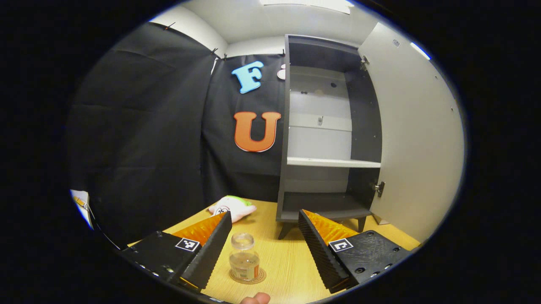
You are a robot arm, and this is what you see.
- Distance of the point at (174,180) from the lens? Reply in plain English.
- The point at (174,180) is at a depth of 67.0 cm.
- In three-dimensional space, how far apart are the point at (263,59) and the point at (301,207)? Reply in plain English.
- From the point at (263,59) to the point at (301,207) it is 114.4 cm.
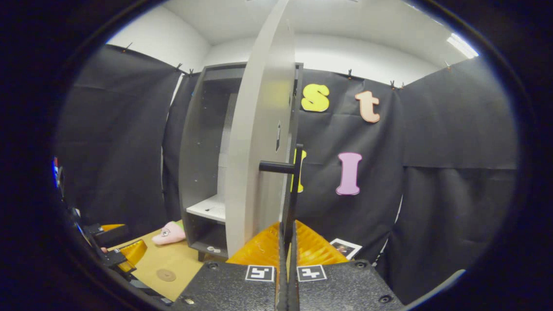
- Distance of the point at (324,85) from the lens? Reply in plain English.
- The point at (324,85) is at a depth of 82.0 cm.
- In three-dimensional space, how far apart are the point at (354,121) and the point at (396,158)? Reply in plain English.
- From the point at (354,121) to the point at (396,158) it is 35.4 cm.
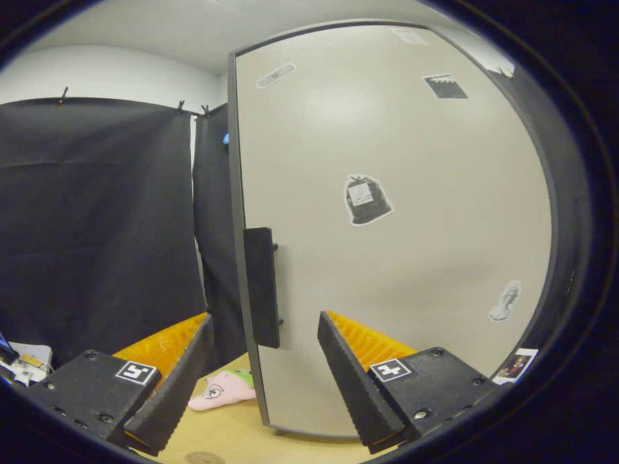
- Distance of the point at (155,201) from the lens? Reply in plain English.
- The point at (155,201) is at a depth of 67.1 cm.
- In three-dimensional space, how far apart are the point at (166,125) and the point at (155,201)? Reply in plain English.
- From the point at (166,125) to the point at (155,201) it is 38.9 cm.
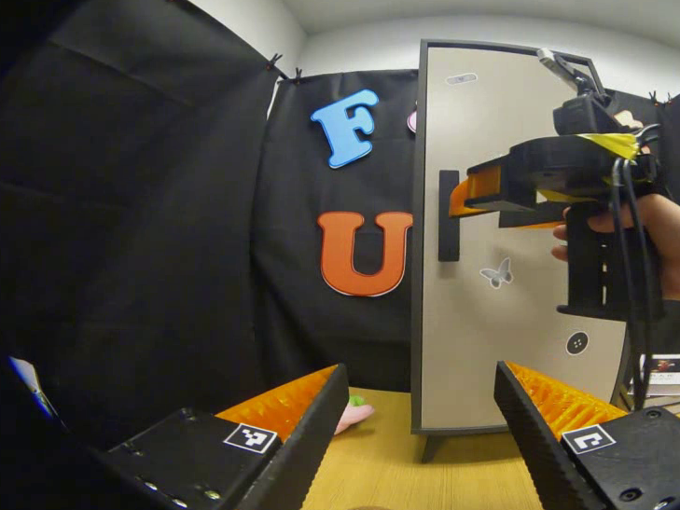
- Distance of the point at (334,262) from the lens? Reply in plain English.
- The point at (334,262) is at a depth of 91.1 cm.
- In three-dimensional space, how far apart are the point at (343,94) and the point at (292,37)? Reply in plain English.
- From the point at (343,94) to the point at (292,37) it is 99.5 cm.
